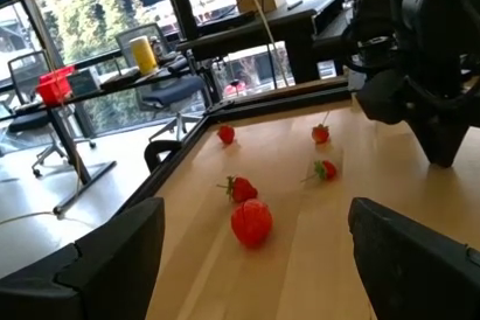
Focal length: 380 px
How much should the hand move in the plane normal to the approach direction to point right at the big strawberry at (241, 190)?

Right by 0.9 centimetres, down by 16.4 centimetres.

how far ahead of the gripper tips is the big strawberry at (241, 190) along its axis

Approximately 35.1 centimetres.

